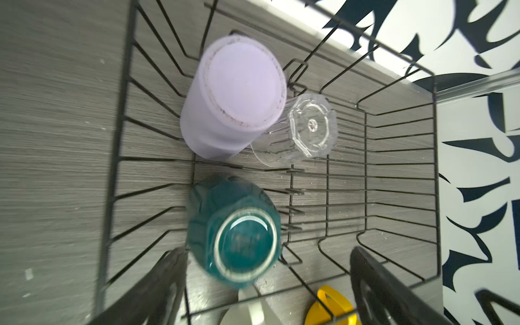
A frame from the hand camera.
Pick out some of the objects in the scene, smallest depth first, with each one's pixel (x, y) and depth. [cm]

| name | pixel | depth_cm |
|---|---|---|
| clear plastic cup | [237, 91] | 11.5 |
| teal ceramic mug | [234, 231] | 12.5 |
| clear plastic cup | [306, 128] | 19.6 |

